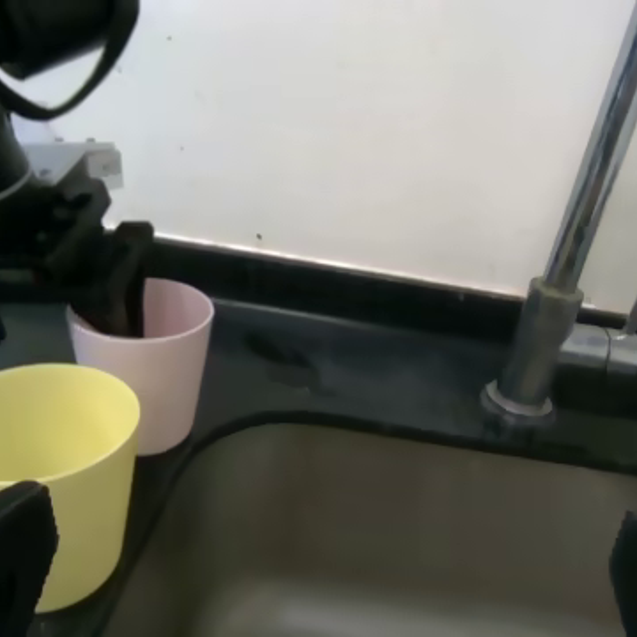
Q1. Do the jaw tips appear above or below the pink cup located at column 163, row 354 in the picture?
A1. below

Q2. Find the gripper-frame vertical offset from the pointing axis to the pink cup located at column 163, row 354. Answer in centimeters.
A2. 7.8cm down

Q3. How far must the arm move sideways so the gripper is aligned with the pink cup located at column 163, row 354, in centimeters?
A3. 9.0cm to the left

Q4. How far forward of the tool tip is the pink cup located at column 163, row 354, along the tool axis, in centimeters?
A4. 18.2cm

